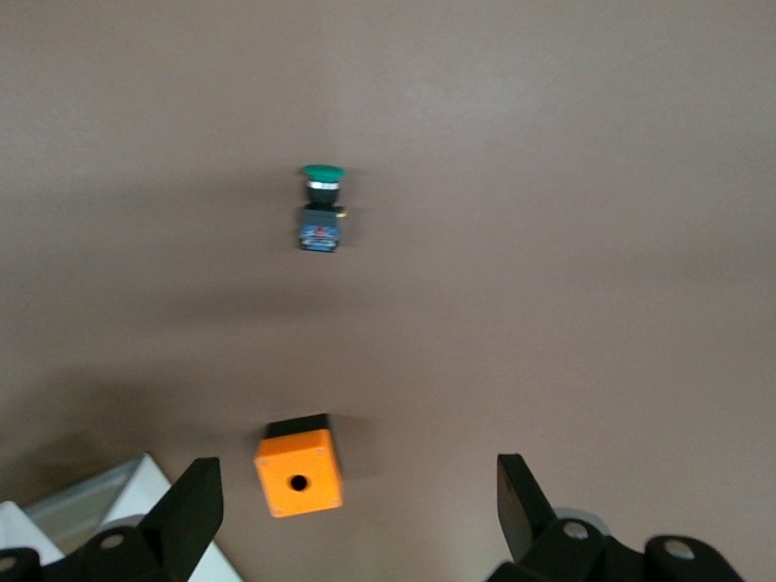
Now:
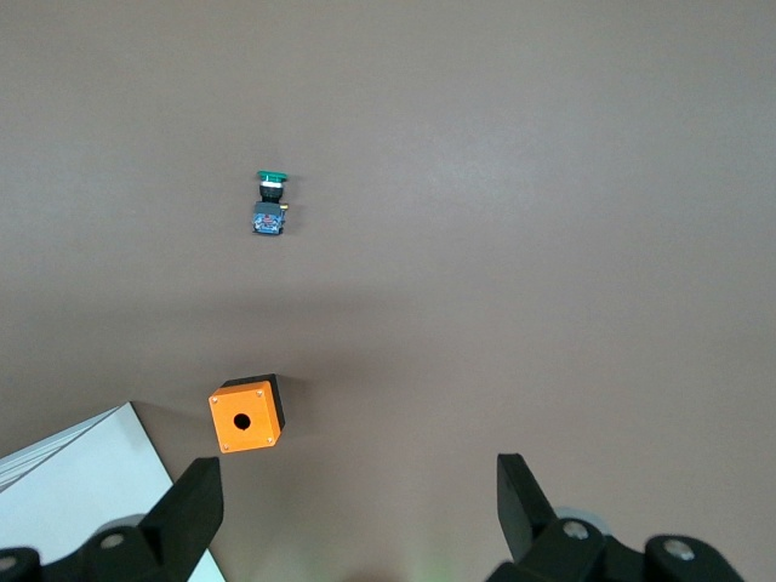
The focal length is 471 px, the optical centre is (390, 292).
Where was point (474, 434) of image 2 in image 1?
[560, 466]
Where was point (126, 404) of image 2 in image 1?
[146, 456]
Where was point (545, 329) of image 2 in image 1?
[653, 350]
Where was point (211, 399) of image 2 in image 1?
[259, 460]
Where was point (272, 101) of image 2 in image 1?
[318, 63]
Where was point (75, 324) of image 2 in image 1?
[67, 366]
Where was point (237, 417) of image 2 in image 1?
[292, 479]
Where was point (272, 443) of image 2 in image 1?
[337, 503]
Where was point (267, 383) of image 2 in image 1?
[324, 433]
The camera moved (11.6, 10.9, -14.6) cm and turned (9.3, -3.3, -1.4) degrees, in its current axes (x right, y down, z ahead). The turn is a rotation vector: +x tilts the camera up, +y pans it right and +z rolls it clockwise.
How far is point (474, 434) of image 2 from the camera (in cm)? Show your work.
In image 1: (560, 466)
Lens distortion: small
With the camera's turn undone = (560, 466) rotated by (-9.3, 3.3, 1.4) degrees = (601, 570)
Parallax in y = 570 − 434 = 136 px
Pixels from centre = 570 − 292 = 278 px
Depth = (focal length × move down − pixels from centre × move ahead) / parallax = (471 × 10.9 − 278 × (-14.6)) / 136 = (5133.9 − (-4058.8)) / 136 = 9192.7 / 136 = 67.6 cm
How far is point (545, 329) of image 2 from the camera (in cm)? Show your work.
In image 1: (653, 350)
Lens distortion: small
With the camera's turn undone = (653, 350) rotated by (-9.3, 3.3, 1.4) degrees = (698, 441)
Parallax in x = 698 − 545 = 153 px
Pixels from centre = 698 − 390 = 308 px
Depth = (focal length × move right − pixels from centre × move ahead) / parallax = (471 × 11.6 − 308 × (-14.6)) / 153 = (5463.6 − (-4496.8)) / 153 = 9960.4 / 153 = 65.1 cm
